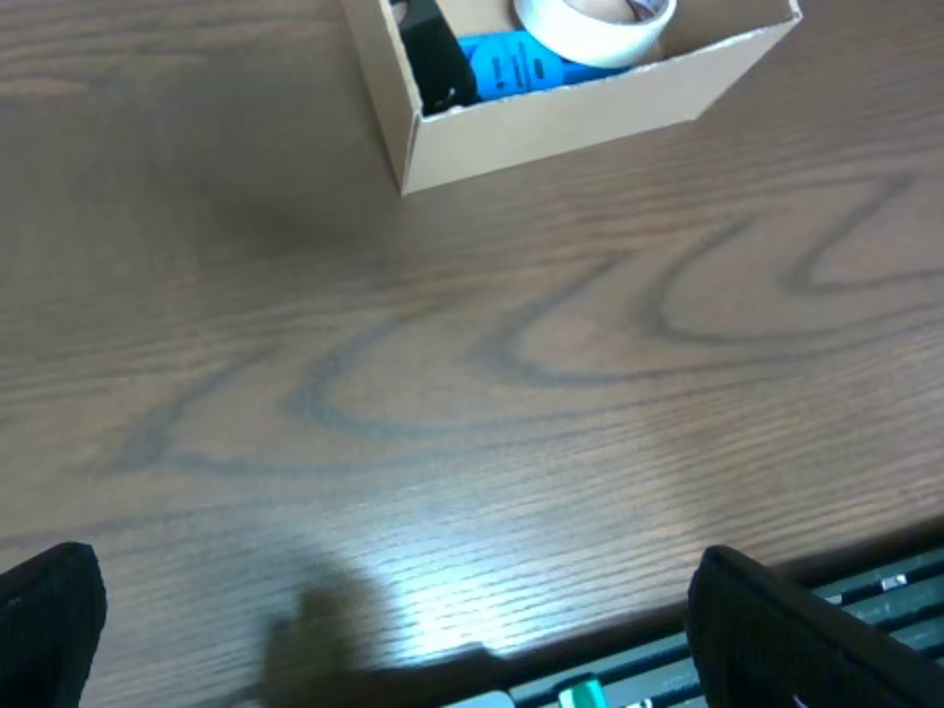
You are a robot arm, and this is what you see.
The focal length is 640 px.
**Question:** What's the spacing between the jaw tips and the box at (478, 138)?
**Answer:** Roughly 25.9 cm

